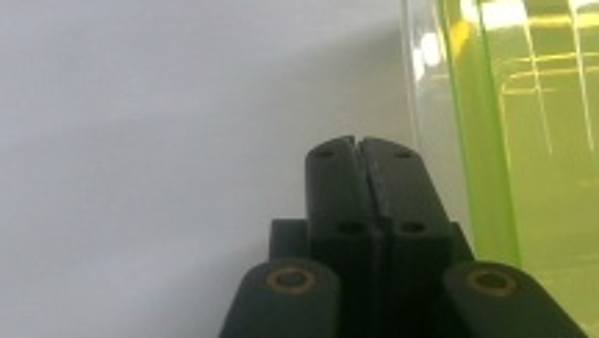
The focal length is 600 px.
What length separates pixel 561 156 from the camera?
0.466ft

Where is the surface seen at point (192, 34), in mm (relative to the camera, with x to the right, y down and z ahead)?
(-24, -30, 140)

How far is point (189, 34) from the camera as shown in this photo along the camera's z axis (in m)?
0.140

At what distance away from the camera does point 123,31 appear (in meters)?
0.138

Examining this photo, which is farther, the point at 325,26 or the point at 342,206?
the point at 325,26

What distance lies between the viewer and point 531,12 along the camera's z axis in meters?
0.148

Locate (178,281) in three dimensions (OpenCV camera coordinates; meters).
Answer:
(-0.026, 0.024, 0.130)

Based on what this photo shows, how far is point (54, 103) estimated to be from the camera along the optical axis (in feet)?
0.437

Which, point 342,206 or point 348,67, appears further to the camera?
point 348,67

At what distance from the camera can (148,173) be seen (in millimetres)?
133

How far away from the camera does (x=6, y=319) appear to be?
4.91 inches

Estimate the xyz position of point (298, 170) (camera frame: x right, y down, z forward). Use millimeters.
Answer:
(0, 0, 139)

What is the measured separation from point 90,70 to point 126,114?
0.013 m

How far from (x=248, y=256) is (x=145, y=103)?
1.61 inches

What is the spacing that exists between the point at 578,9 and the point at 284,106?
0.078m

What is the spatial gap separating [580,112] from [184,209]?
9.7cm

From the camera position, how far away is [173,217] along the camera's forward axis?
0.434 ft

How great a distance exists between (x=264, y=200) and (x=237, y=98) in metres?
0.024

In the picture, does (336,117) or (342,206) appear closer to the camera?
(342,206)

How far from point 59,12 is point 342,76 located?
65mm

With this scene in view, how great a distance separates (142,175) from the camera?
13.3cm
